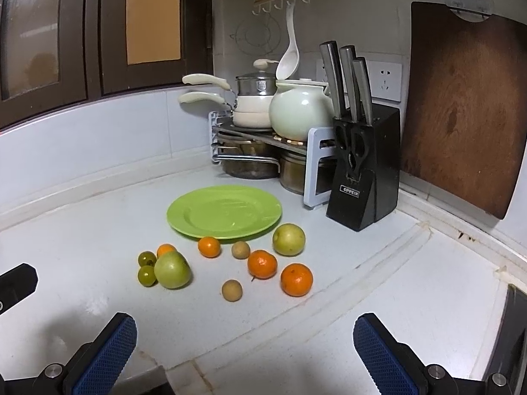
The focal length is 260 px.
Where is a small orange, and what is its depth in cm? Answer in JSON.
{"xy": [297, 278], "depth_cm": 32.0}
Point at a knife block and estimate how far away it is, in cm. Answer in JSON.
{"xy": [361, 199], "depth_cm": 43.9}
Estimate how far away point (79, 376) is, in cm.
6.4
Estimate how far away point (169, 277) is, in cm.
32.8
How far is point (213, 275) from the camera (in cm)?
37.2
